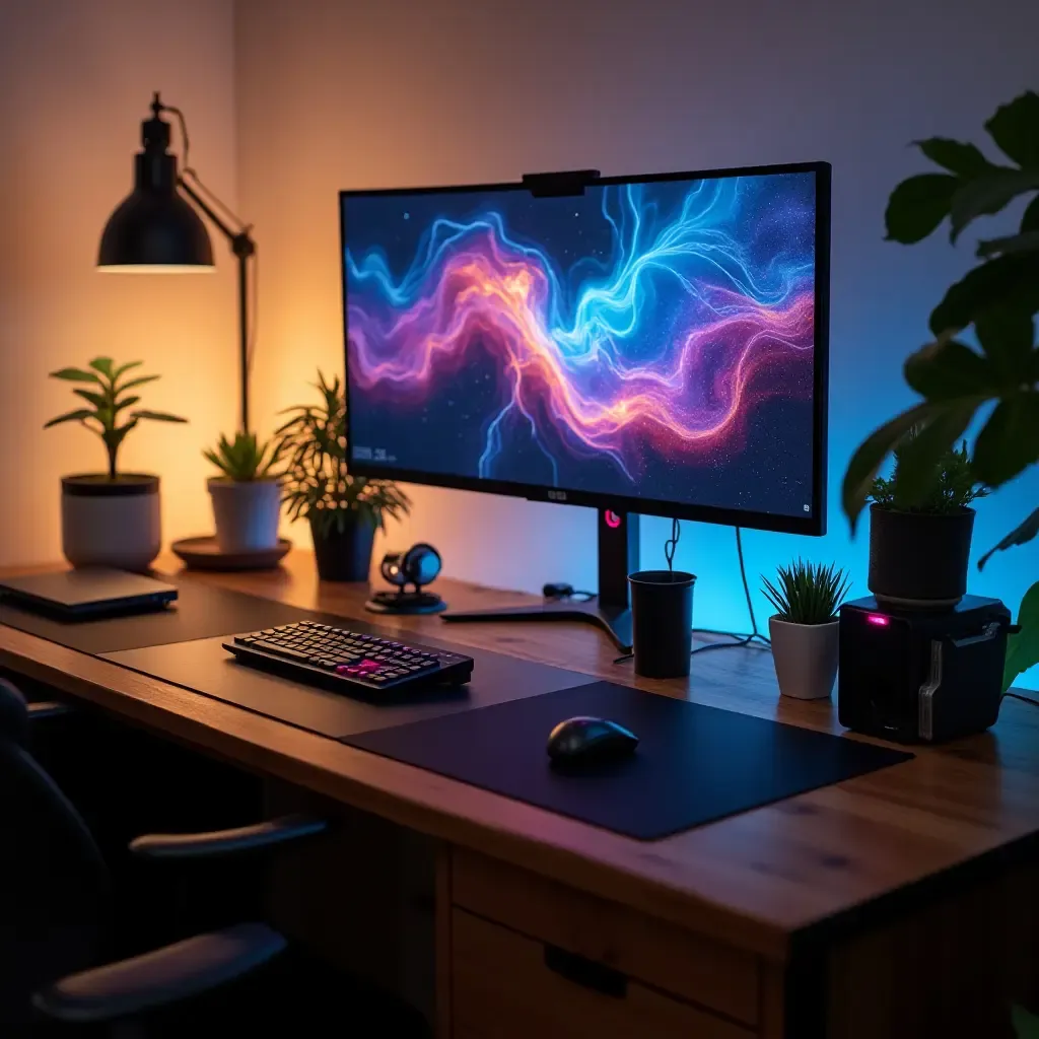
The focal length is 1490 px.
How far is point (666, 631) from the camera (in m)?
1.711
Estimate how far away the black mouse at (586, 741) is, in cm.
136.1
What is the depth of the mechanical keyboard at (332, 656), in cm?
169.1
